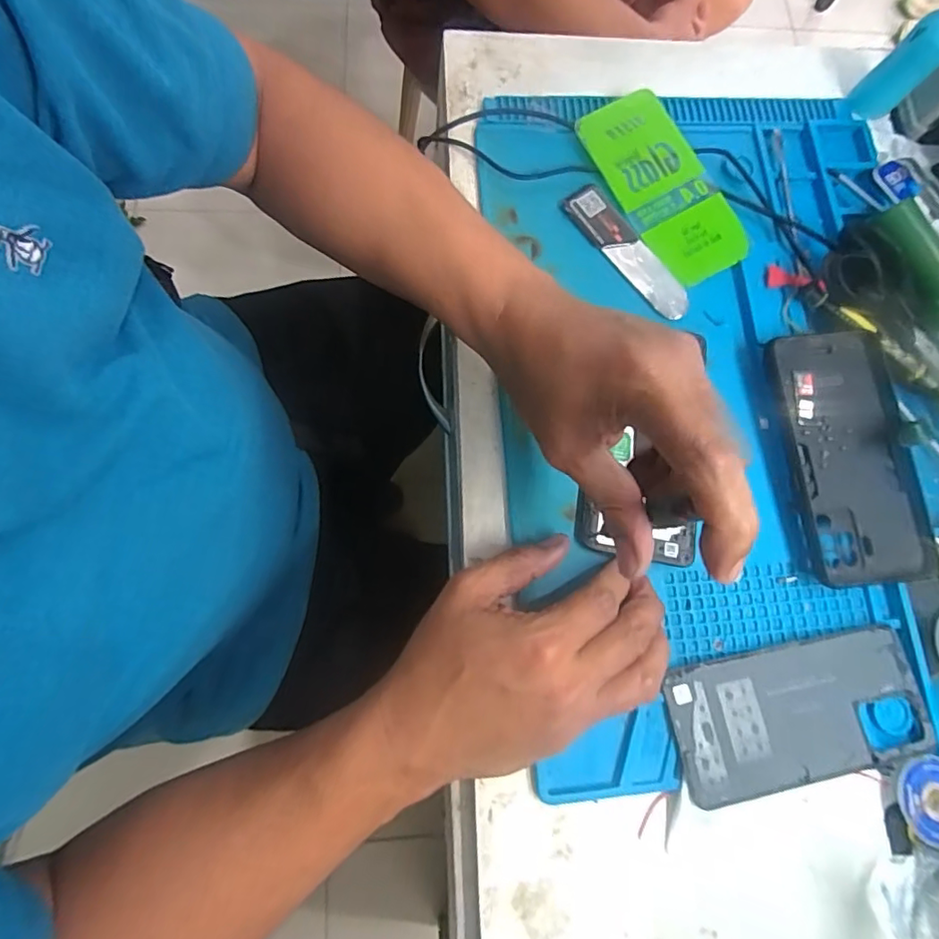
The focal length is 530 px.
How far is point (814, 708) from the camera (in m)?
0.309
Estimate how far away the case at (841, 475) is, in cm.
35.3
